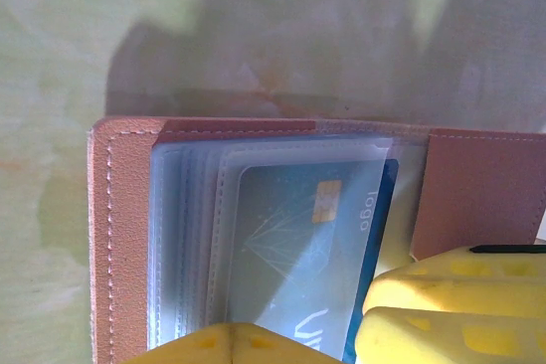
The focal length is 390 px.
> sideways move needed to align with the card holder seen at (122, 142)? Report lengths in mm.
22 mm to the left
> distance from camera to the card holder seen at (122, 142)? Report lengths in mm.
77 mm
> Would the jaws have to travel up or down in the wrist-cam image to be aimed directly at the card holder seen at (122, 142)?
up
